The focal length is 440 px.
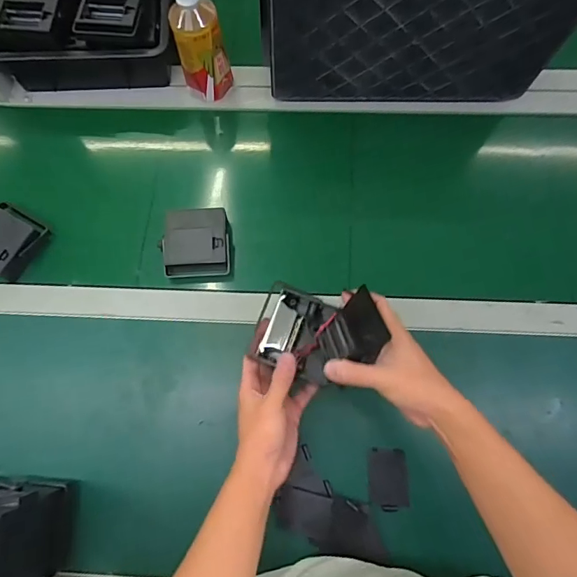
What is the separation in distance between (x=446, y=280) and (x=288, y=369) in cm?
69.3

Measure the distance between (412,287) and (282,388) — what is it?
729mm

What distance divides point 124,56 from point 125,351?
0.43m

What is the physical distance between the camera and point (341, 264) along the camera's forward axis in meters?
1.22

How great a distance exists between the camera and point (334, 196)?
1.16m

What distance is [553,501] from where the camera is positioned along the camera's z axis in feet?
1.24

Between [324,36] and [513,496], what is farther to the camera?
[324,36]

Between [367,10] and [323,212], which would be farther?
[323,212]

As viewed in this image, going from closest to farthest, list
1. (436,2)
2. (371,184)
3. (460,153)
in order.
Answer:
(436,2), (460,153), (371,184)

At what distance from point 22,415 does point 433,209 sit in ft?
2.91

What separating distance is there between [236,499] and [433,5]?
22.79 inches

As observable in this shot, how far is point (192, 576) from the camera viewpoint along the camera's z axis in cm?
38.7

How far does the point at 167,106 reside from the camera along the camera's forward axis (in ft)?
2.36

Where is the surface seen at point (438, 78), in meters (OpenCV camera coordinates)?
(0.219, -0.308, 0.627)

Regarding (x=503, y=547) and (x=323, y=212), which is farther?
(x=323, y=212)

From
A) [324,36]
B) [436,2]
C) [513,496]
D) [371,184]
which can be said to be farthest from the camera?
[371,184]

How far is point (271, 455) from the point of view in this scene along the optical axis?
440mm

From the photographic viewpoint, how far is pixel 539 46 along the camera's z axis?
55.9 cm

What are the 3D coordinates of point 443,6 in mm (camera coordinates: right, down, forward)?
(185, -338, 505)

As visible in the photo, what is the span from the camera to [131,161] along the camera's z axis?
899 mm

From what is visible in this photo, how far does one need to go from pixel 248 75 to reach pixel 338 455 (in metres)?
0.59

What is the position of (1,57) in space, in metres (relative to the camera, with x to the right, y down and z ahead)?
(-0.420, -0.337, 0.593)

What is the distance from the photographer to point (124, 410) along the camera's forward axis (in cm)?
58.0
